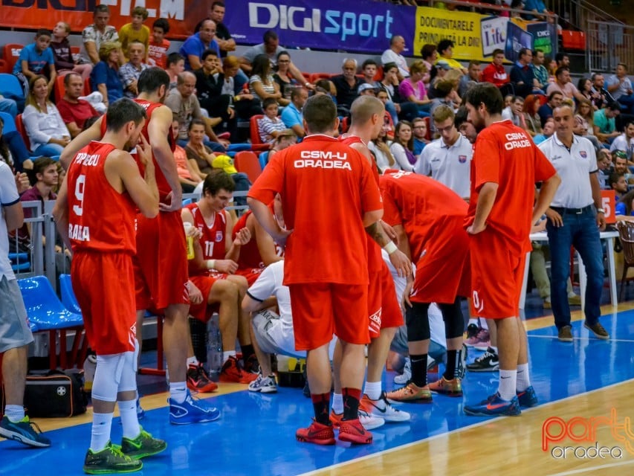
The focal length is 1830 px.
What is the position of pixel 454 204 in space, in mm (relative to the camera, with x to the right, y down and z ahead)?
(907, -223, 12073)

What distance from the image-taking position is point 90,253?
9288 mm

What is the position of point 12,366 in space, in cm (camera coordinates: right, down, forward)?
(-172, 72, 1032)

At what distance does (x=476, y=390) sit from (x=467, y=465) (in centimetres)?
369

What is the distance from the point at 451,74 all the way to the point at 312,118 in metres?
21.3

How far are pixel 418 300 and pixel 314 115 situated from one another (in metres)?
2.36

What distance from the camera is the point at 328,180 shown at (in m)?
9.76

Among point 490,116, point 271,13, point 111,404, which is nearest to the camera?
point 111,404

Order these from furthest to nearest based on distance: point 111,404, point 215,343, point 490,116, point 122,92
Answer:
1. point 122,92
2. point 215,343
3. point 490,116
4. point 111,404

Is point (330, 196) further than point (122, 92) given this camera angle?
No

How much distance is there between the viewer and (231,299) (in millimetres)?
13919

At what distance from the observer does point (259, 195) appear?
9.79 metres

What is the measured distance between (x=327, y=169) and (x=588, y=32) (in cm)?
3226

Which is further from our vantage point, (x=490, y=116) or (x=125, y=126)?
(x=490, y=116)

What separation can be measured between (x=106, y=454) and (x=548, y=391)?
4.26 meters

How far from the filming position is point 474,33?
35.2 m

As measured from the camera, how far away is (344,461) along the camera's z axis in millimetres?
9340

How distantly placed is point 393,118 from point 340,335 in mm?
17195

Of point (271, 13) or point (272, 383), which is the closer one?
point (272, 383)

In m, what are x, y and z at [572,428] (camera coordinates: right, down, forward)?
(1.45, 1.08, 10.41)

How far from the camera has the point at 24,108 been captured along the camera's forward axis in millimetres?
20417

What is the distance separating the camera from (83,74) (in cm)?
2198

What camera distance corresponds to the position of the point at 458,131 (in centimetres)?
1623
